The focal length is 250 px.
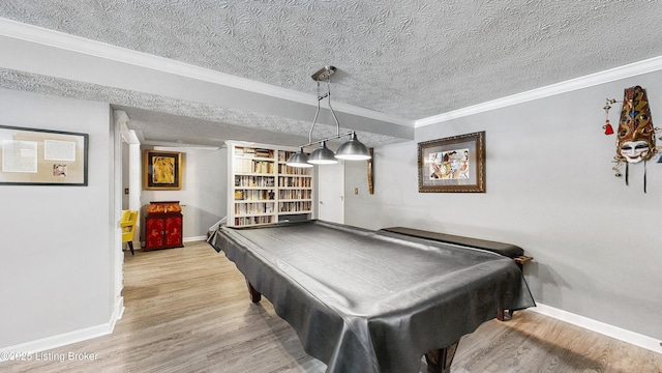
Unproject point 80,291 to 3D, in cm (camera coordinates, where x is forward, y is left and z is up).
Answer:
(208, 206, -86)

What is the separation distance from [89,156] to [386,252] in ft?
8.37

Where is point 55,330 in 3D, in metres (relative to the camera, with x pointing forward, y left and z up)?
(2.01, 2.18, -1.13)

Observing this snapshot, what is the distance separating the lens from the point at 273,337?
2.15 meters

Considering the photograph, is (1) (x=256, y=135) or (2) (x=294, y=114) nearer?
(2) (x=294, y=114)

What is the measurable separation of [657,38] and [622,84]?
528 millimetres

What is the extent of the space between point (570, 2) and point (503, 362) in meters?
2.31

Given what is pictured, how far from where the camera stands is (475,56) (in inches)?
76.3

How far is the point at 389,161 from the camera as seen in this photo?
426 cm

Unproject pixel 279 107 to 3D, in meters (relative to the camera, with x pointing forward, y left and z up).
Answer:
(2.61, 0.53, 0.81)

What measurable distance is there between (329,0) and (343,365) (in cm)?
171

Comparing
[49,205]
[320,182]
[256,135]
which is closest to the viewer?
[49,205]

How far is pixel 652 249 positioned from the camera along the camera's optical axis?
2.00 m

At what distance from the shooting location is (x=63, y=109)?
2021 millimetres

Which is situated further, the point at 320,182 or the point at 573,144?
the point at 320,182

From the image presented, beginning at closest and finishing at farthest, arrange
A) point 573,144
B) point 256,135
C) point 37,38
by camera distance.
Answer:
point 37,38 → point 573,144 → point 256,135

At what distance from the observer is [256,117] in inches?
103

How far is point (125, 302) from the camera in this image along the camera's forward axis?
2730 millimetres

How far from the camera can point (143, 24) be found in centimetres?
158

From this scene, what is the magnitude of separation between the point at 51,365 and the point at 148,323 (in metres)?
0.61

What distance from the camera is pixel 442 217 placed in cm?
346

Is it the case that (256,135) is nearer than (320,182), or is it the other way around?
(256,135)

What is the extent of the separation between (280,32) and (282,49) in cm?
20
